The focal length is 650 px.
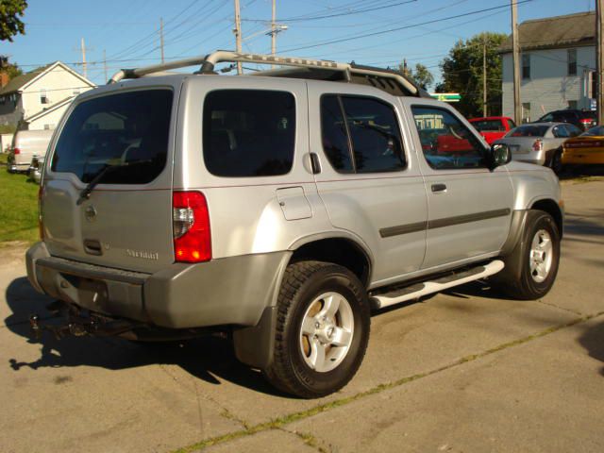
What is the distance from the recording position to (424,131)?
5.13 meters

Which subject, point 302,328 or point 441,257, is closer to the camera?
point 302,328

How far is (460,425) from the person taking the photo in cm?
369

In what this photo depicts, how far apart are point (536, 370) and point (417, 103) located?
219cm

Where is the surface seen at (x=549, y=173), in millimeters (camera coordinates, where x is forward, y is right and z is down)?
(6332, 2422, -521)

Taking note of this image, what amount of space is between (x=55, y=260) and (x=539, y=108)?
49.9 m

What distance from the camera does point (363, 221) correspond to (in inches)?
170

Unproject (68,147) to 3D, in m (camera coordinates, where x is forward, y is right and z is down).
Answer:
(4.45, -1.60, -0.54)

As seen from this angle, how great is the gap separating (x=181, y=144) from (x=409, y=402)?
2.08 meters

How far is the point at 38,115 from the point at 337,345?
5239cm

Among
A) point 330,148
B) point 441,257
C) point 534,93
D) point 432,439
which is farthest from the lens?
point 534,93

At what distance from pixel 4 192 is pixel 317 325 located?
1461cm

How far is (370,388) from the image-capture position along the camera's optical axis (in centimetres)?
426

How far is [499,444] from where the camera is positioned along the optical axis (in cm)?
346

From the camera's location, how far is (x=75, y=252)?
420 centimetres

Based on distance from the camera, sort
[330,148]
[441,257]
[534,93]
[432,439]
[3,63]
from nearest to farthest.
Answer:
1. [432,439]
2. [330,148]
3. [441,257]
4. [3,63]
5. [534,93]

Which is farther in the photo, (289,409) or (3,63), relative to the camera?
(3,63)

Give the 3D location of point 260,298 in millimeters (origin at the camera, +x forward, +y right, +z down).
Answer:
(3719, -236, 415)

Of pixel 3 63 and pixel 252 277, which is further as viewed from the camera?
pixel 3 63

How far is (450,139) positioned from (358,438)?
2.83 m

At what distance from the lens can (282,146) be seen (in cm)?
401

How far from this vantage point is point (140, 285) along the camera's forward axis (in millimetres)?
3598

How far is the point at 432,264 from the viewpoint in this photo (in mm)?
5078
